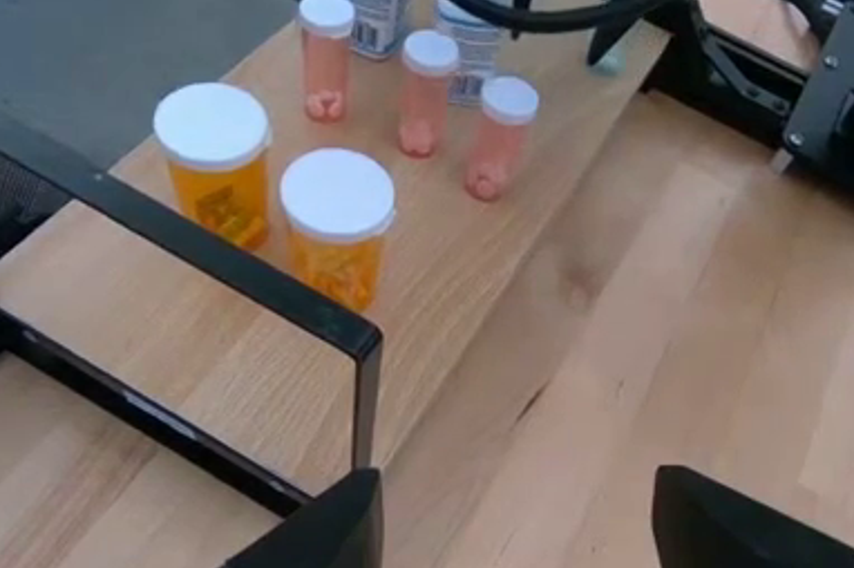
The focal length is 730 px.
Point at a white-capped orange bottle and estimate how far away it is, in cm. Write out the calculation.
Pixel: (432, 52)
Edge pixels: (425, 155), (432, 30)
Size in pixels = √((432 - 425)² + (155 - 30)²) = 125 px
Real size ≈ 6.4 cm
Distance from the camera = focal length · real size / size in pixels = 730 · 6.4 / 125 = 37.4 cm
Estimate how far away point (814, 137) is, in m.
0.50
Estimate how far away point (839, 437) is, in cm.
41.2
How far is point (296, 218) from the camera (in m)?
0.28
